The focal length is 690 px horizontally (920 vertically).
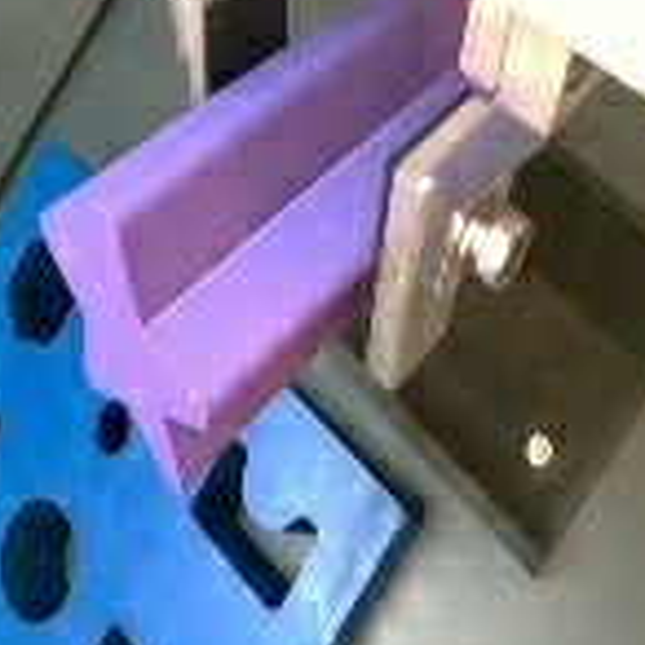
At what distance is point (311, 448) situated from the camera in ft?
0.91

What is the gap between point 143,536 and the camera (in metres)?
0.29

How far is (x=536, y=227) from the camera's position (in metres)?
0.30

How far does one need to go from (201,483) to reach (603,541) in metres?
0.17

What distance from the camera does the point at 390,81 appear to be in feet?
0.50

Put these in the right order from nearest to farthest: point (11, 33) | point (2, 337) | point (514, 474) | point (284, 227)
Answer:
point (284, 227)
point (514, 474)
point (2, 337)
point (11, 33)

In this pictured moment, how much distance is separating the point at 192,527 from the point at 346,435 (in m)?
0.08

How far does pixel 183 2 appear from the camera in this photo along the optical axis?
13.9cm

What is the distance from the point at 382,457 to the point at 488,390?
2.05 inches

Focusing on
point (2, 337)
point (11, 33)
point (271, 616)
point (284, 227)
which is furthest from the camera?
point (11, 33)

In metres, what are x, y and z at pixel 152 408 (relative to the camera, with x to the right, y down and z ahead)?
(-0.030, 0.011, 0.120)

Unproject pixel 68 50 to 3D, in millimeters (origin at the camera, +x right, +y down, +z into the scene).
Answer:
(-148, -118, 401)

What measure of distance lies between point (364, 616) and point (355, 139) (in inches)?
7.72

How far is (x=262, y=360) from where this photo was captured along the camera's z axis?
0.11 m

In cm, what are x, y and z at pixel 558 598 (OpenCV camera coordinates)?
(9.8, 8.6, 28.9)

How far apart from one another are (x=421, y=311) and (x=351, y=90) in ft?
0.14

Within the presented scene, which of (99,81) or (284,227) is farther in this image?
(99,81)

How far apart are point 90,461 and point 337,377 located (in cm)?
11.8

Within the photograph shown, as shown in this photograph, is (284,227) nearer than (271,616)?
Yes

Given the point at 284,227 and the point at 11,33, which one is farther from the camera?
the point at 11,33

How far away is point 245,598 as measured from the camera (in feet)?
0.90

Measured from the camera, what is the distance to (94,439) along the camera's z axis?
1.003 feet

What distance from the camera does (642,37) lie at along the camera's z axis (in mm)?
72
